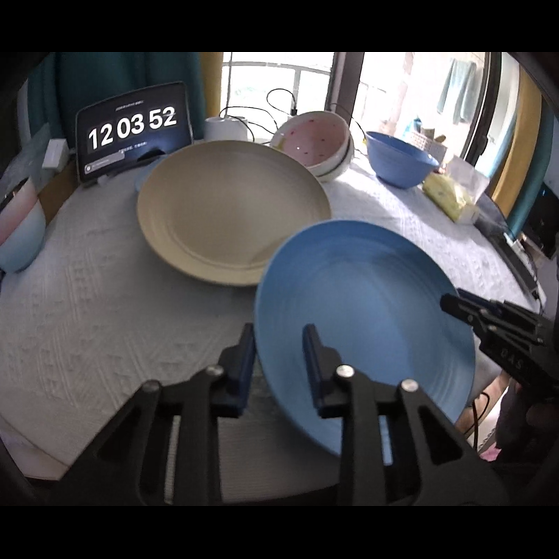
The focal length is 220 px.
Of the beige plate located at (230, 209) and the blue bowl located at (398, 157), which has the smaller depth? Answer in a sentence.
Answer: That would be the beige plate.
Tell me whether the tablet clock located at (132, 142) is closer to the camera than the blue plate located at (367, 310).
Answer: Nope
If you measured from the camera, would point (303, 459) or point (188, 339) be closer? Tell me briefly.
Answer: Point (303, 459), it seems.
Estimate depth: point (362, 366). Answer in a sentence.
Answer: The camera is 12.9 centimetres from point (362, 366).
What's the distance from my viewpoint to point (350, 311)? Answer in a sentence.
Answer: I'd estimate 15.1 centimetres.
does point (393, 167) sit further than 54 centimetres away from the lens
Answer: Nope
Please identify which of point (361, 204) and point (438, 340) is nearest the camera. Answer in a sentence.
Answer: That's point (438, 340).
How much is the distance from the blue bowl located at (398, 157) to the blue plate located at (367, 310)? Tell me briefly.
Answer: Estimated: 29.4 centimetres.
